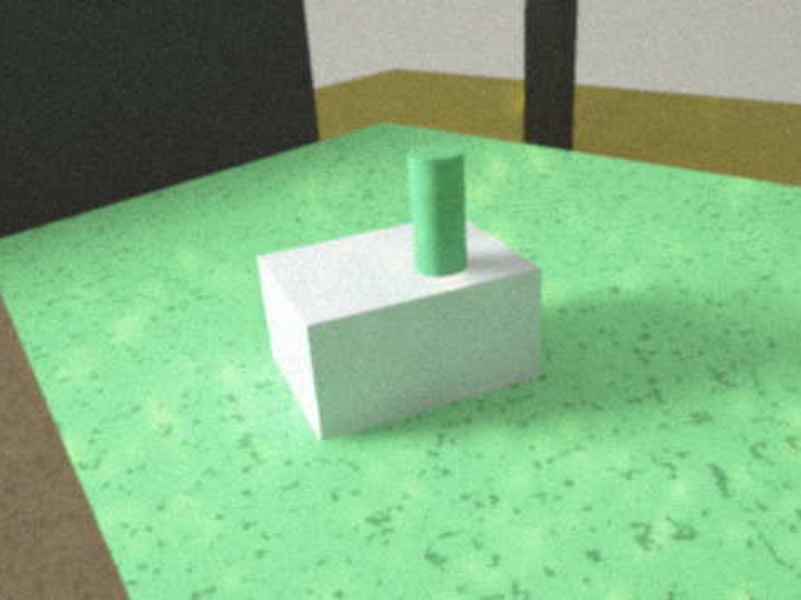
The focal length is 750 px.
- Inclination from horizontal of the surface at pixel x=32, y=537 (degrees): 76
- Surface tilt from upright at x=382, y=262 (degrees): 90
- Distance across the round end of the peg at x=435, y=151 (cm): 2.4
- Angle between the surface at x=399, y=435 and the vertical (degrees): 90
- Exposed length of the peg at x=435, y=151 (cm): 5.2
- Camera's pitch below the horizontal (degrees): 26
